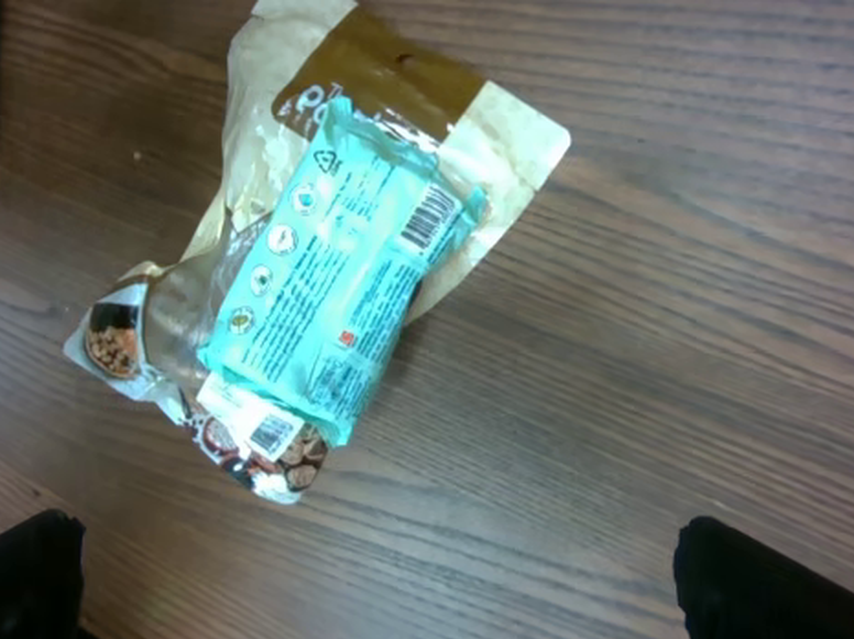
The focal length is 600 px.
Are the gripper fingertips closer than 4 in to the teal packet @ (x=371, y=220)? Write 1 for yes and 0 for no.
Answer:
0
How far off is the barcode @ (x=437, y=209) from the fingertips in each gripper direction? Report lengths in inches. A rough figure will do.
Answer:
1 in right, 1 in up, 6 in forward
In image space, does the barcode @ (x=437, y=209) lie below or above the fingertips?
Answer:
above
